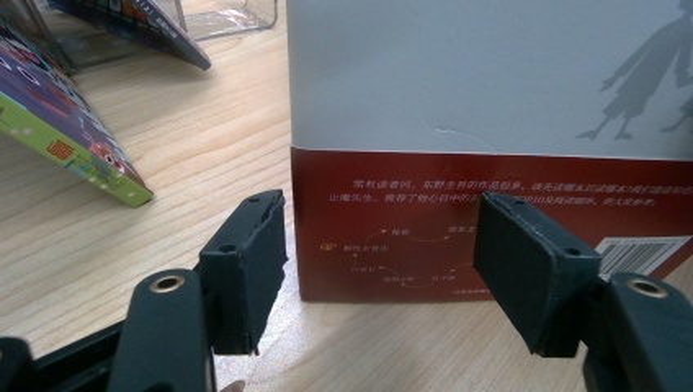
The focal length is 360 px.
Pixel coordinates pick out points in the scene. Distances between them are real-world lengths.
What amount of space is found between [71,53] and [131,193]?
15.7cm

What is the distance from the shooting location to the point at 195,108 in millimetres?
214

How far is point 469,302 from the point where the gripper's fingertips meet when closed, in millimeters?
60

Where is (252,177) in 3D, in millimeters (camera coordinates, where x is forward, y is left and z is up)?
(180, 48, 10)

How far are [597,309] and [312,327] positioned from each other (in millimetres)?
92

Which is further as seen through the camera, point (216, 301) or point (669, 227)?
point (669, 227)

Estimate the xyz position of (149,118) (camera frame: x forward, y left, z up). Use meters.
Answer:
(0.204, 0.114, 0.046)

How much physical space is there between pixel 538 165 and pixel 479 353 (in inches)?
2.96

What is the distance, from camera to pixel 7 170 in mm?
167

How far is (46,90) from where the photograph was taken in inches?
5.75

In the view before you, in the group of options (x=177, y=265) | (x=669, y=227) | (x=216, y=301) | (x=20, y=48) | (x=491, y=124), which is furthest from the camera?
(x=20, y=48)

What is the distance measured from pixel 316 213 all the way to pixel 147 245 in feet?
0.31

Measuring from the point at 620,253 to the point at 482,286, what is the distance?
0.04 meters

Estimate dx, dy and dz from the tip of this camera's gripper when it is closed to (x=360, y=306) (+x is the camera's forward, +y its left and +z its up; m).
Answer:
(0.023, 0.005, -0.035)

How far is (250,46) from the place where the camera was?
0.907ft

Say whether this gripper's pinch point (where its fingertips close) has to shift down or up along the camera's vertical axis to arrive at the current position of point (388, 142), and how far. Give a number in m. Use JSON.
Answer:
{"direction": "up", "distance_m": 0.020}

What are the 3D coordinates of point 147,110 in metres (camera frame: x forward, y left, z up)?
(0.209, 0.118, 0.052)

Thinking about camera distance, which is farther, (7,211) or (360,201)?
(7,211)

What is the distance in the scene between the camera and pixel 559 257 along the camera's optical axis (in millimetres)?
61

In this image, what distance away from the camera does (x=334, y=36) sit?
65mm

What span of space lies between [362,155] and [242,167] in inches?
4.62

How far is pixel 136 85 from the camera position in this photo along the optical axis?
22.5 centimetres

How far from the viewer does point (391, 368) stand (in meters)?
0.12

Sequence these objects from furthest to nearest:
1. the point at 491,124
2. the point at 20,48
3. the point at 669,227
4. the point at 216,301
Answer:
the point at 20,48 → the point at 669,227 → the point at 491,124 → the point at 216,301

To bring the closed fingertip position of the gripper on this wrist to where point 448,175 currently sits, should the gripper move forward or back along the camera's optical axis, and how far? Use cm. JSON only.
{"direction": "back", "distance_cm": 2.7}

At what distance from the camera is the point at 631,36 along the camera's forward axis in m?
0.08

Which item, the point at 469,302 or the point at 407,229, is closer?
the point at 407,229
